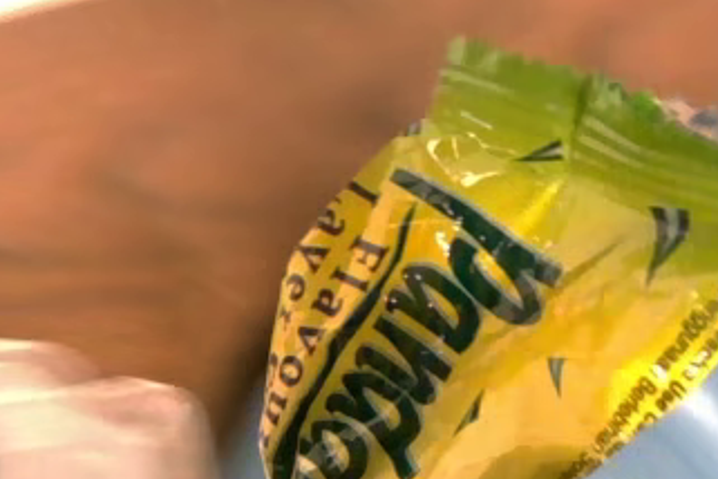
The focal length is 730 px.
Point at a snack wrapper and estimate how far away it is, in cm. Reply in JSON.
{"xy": [569, 240], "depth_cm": 7.0}
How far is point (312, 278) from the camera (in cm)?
8.6
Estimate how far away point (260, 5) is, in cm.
31.6
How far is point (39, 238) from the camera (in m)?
0.294
